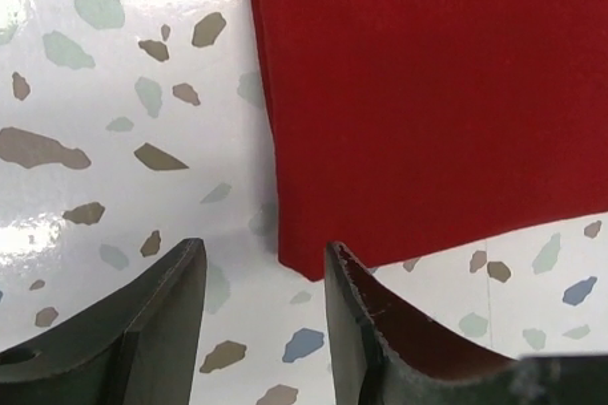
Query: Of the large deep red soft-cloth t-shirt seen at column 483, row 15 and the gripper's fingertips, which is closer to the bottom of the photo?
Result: the gripper's fingertips
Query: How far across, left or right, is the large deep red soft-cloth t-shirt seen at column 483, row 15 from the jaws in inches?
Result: 3.2 inches to the right
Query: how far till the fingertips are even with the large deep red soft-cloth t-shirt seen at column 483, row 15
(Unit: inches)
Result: 3.7 inches
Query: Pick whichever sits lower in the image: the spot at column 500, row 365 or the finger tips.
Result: the spot at column 500, row 365
